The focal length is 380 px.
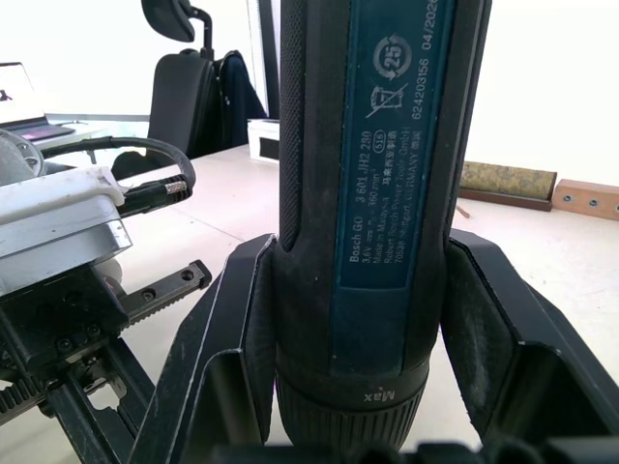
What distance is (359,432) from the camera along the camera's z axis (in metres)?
0.09

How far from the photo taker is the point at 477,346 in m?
0.07

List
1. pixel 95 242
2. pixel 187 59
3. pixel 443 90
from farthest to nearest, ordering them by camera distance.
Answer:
pixel 187 59 > pixel 95 242 > pixel 443 90

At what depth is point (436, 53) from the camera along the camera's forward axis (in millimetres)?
60

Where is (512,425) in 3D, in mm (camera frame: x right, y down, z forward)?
(34, 33, 62)

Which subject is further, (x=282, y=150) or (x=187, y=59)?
(x=187, y=59)

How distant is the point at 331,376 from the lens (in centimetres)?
8.2

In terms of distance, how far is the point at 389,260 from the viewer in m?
0.07

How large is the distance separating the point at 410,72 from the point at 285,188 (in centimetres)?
2.9

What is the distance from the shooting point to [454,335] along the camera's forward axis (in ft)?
0.25

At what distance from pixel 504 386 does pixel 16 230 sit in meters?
0.11

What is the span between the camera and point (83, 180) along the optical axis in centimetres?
10.1

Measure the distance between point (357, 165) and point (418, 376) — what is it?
0.05 m

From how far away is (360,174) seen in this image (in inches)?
2.55

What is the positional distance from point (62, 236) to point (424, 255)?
0.09 m

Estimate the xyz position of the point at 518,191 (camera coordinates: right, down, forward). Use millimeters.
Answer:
(289, -52, 519)

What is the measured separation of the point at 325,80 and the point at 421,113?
0.055ft

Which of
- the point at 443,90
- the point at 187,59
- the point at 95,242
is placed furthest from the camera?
the point at 187,59

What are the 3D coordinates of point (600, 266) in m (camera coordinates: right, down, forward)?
(0.292, 0.037, 0.375)

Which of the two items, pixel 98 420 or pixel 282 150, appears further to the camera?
pixel 98 420

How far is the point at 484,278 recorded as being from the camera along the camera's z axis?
0.07m

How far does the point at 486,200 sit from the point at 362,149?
52.2 centimetres

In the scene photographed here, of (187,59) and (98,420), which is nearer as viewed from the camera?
(98,420)
